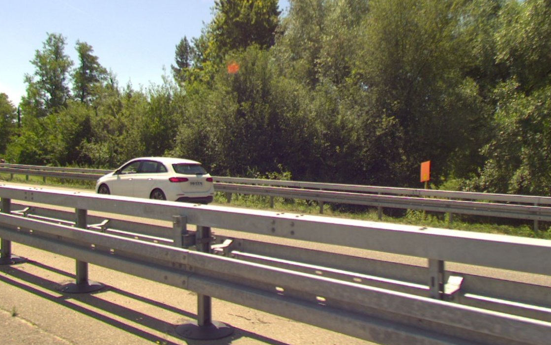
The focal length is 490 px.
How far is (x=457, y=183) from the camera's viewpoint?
30808 millimetres

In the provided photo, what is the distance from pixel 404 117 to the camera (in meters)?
23.9

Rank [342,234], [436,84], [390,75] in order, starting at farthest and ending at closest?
[390,75]
[436,84]
[342,234]

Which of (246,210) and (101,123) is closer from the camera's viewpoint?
(246,210)

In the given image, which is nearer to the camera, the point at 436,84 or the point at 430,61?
the point at 436,84

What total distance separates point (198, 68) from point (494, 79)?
957 inches

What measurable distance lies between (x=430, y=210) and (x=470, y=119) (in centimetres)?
1020

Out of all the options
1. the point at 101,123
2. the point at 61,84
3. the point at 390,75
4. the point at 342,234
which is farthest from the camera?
the point at 61,84

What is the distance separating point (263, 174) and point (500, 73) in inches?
1034

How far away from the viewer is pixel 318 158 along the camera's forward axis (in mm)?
22035

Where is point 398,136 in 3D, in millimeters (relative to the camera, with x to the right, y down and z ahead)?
(6061, -1727, 24511)

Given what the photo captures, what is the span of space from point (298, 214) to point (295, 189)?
0.90m

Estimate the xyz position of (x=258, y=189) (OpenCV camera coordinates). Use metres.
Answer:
(-0.44, 0.42, 12.56)

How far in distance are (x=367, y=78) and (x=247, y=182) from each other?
46.6ft

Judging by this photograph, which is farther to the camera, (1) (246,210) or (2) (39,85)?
(2) (39,85)

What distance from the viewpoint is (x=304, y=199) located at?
618 inches

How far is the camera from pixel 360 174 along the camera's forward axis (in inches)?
929

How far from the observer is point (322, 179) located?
22.3 metres

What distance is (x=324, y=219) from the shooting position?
14777 mm

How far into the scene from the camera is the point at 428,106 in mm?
22561

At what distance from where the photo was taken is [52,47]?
60878 millimetres

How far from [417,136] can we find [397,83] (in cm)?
275

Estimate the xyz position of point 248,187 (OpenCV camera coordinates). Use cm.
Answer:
(-67, 35, 1210)
